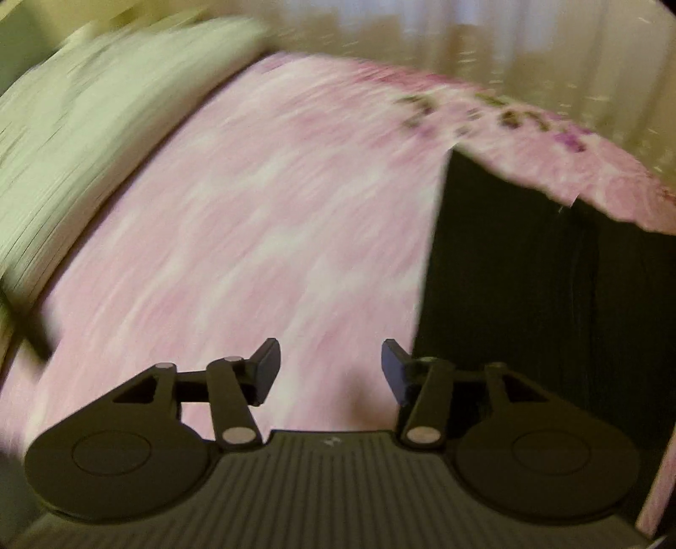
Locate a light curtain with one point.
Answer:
[507, 42]

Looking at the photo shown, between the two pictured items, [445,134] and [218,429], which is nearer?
[218,429]

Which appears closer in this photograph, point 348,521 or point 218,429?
point 348,521

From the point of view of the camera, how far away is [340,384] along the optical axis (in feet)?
0.783

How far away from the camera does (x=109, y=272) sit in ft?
1.040

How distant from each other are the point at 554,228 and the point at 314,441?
0.301 meters

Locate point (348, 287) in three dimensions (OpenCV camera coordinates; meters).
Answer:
(0.011, 0.008, 0.267)

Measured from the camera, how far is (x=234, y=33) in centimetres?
40.8

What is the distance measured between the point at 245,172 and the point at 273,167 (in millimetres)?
34

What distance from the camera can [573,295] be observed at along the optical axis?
22.0 centimetres

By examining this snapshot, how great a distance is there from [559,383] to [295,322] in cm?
22.6

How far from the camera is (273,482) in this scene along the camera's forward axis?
0.049 m

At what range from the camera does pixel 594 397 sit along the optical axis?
180 millimetres

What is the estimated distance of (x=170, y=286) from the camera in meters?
0.297

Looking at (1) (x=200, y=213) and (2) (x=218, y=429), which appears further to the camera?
(1) (x=200, y=213)

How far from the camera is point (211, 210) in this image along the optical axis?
0.328 metres

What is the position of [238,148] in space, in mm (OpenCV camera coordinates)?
(-121, -162, 361)

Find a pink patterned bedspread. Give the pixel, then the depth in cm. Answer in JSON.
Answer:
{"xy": [236, 236], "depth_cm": 30.7}

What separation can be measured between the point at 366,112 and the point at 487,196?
0.598 feet
